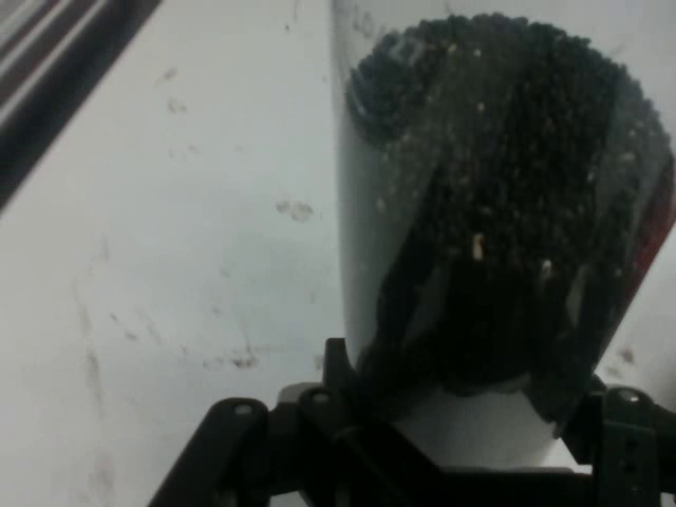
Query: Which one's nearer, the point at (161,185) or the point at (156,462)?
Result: The point at (156,462)
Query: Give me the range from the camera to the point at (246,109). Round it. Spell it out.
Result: Sixteen inches
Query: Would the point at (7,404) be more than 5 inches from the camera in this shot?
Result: Yes
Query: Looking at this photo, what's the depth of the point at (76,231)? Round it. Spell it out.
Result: Thirteen inches
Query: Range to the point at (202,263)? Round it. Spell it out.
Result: Thirteen inches
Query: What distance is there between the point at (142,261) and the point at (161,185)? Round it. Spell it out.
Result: Two inches
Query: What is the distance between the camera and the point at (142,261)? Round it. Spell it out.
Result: Thirteen inches
